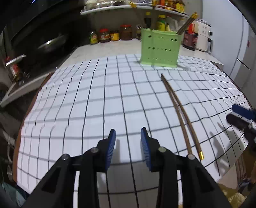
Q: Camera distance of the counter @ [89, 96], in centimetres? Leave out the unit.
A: 22.6
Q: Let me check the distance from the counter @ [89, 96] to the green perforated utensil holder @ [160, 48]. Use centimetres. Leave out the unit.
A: 26.5
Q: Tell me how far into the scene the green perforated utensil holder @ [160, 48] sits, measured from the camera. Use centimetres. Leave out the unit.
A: 27.0
